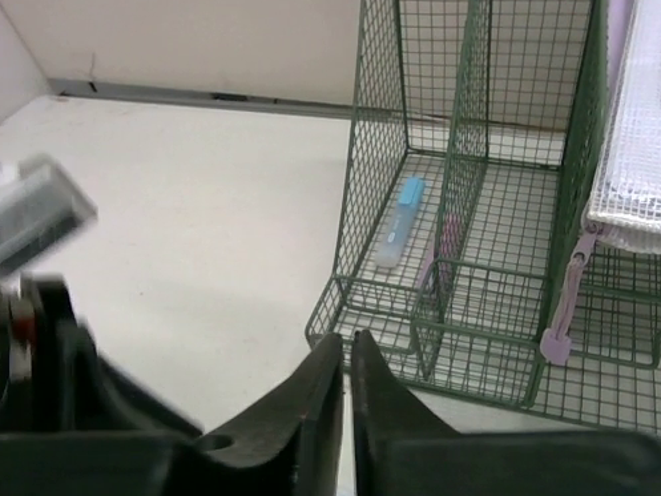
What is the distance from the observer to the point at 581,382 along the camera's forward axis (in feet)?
1.265

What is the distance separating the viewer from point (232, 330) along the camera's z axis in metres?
0.483

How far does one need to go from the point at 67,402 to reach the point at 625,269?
17.34 inches

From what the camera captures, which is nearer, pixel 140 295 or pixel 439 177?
pixel 140 295

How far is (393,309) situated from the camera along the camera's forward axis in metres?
0.465

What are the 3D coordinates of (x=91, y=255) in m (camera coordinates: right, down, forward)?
(-0.261, 0.009, 0.590)

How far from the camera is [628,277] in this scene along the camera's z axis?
1.452ft

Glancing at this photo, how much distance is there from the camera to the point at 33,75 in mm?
908

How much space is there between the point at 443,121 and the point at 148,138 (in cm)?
40.5

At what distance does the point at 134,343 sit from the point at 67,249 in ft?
0.603

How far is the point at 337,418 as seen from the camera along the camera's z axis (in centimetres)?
8.4

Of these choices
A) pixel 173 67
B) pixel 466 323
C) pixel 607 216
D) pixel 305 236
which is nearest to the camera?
pixel 607 216

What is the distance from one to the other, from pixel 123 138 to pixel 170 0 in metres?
0.198

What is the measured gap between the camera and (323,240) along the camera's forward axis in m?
0.547

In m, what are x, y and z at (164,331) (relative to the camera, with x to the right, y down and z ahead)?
(-0.154, 0.078, 0.496)

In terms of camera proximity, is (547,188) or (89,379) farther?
(547,188)

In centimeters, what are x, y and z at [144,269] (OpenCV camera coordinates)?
(-19.3, 2.3, 56.0)

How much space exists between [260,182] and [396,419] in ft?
1.874

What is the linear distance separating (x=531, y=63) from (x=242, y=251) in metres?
0.390

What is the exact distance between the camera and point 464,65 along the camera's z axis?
403 millimetres

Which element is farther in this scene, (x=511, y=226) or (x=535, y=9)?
(x=535, y=9)

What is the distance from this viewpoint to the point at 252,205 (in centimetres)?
60.9

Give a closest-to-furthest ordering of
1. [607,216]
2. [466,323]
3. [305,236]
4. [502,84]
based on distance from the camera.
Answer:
1. [607,216]
2. [466,323]
3. [305,236]
4. [502,84]
